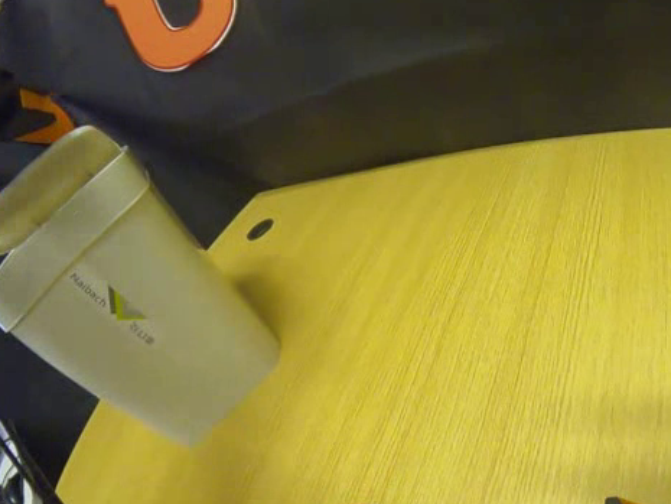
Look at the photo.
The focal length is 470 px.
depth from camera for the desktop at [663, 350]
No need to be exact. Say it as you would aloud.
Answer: eleven inches
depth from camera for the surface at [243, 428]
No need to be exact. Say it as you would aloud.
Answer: eighteen inches
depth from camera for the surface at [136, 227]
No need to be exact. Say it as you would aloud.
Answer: fifteen inches
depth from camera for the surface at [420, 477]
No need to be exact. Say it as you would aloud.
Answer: twelve inches
